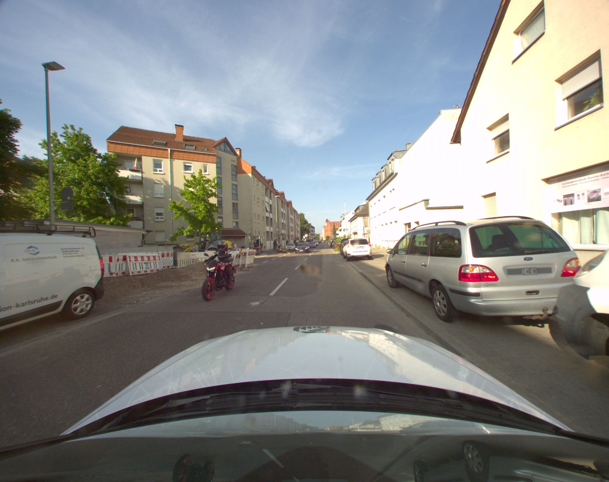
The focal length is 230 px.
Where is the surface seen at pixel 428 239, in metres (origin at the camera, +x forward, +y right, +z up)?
(4.29, 2.26, 0.01)

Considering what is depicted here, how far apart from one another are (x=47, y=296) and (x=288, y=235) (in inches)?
2615

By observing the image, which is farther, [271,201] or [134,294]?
[271,201]

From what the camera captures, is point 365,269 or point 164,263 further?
point 164,263

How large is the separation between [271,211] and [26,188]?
36491 millimetres

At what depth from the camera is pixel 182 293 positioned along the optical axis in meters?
6.98

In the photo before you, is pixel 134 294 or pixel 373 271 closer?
pixel 134 294

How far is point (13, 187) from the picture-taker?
11.3m

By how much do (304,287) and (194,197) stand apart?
21.8 meters

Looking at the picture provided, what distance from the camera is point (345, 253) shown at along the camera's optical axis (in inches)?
691

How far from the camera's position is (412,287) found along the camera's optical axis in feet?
17.0

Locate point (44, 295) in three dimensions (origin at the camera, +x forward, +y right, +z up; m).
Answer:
(4.17, -4.84, -1.01)

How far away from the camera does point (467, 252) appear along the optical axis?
133 inches

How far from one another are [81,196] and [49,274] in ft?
80.1

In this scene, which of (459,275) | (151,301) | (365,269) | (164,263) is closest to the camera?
(459,275)

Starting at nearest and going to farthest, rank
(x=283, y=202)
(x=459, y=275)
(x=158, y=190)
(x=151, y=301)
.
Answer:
(x=459, y=275) → (x=151, y=301) → (x=158, y=190) → (x=283, y=202)

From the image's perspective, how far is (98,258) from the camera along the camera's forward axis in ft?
17.4

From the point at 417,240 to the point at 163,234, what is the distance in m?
29.4

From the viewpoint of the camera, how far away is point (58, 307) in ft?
14.5

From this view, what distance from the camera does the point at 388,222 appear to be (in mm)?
25267

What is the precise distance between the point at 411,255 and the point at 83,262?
7.17m

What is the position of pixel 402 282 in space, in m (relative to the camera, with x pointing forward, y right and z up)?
(5.96, 2.45, -1.09)

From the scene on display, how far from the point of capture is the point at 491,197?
31.2 ft
